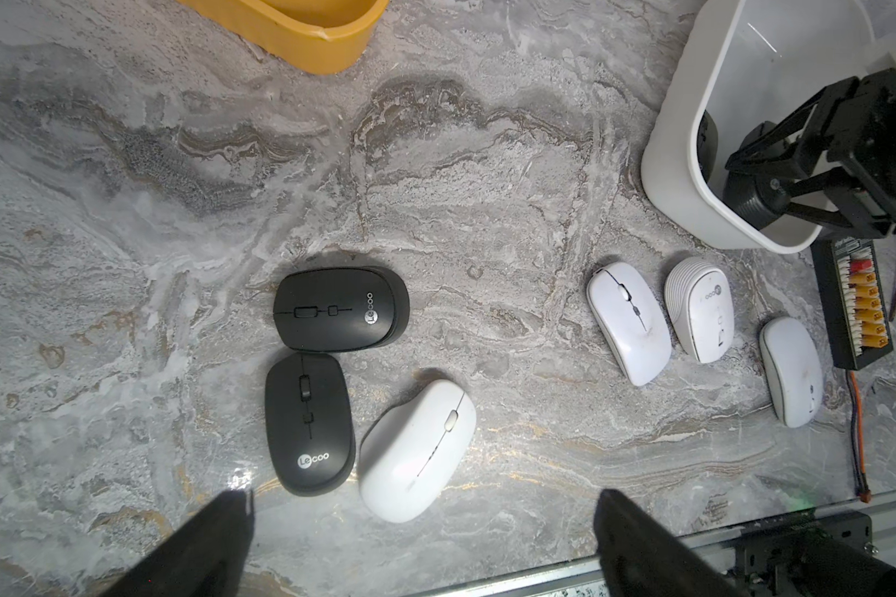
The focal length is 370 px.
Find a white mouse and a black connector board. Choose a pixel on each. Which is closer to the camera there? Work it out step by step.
White mouse: pixel (418, 448), depth ≈ 27.0 cm
Black connector board: pixel (853, 301), depth ≈ 40.9 cm
Comparison: 27.0 < 40.9
Closer to the camera: white mouse
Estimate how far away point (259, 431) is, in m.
0.27
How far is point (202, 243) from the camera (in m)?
0.26
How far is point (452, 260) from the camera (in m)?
0.31
